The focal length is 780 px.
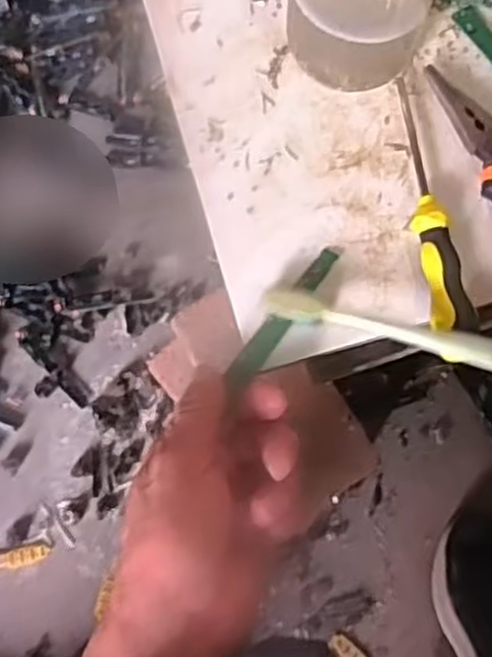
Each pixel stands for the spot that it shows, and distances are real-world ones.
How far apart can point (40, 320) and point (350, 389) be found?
1.077ft

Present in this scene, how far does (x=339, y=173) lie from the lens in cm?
40.9

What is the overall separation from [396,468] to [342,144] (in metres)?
0.469

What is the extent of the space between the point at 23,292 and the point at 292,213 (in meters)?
0.498

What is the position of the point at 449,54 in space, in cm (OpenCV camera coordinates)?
(11.8, -15.9, 42.9)

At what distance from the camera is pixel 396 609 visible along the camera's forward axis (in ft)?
2.529

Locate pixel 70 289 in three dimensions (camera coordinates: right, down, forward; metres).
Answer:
(-0.185, -0.045, 0.835)

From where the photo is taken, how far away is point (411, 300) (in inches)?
15.45

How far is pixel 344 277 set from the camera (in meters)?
0.395

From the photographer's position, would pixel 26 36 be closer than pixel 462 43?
No

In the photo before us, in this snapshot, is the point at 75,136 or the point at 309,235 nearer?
the point at 309,235

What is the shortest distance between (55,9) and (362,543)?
69.0cm

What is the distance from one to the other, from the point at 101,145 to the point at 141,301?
0.605 ft

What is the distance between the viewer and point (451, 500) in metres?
0.795

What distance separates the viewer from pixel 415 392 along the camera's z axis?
81.6 centimetres

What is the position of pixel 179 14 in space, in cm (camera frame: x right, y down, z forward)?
(-3.8, -18.0, 42.7)

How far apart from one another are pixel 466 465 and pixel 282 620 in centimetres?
23.4

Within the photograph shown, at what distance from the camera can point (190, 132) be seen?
0.412m

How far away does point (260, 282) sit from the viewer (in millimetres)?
390

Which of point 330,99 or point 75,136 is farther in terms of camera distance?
point 75,136

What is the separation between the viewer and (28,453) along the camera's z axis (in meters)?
0.800
